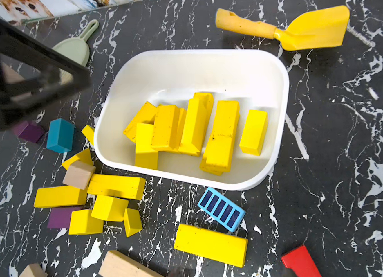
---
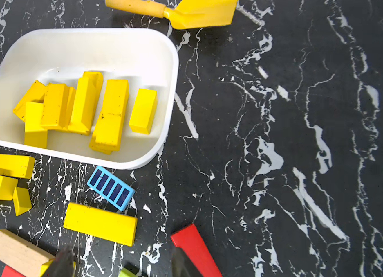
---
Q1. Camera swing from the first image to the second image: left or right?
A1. right

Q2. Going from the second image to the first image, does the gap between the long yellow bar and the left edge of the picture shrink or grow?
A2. grow

